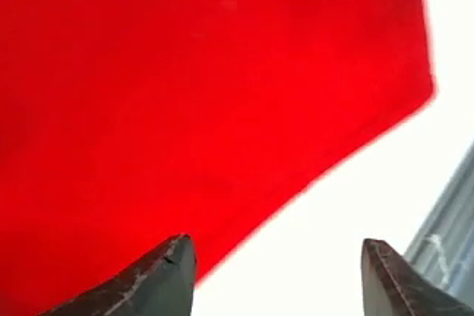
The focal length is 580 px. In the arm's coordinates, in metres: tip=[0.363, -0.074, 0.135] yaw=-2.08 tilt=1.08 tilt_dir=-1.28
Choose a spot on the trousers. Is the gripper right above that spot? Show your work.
Trousers: pixel (133, 22)
Where the gripper would land: (66, 199)
Error right in the picture ≈ 0.031 m
Error up in the picture ≈ 0.064 m
Picture right, in the arm's axes = (cos(yaw), sin(yaw)) = (cos(-2.08), sin(-2.08)) = (-0.487, -0.873)
Picture up, in the arm's axes = (-sin(yaw), cos(yaw)) = (0.873, -0.487)
Move = error right · picture right + error up · picture up = 0.031 · (-0.487, -0.873) + 0.064 · (0.873, -0.487) = (0.041, -0.058) m
New position = tip + move = (0.363, -0.074) + (0.041, -0.058) = (0.404, -0.132) m
Distance to move = √(0.041² + (-0.058)²) = 0.071 m
Lined up (within 0.02 m)? 0.071 ≥ 0.02, so no
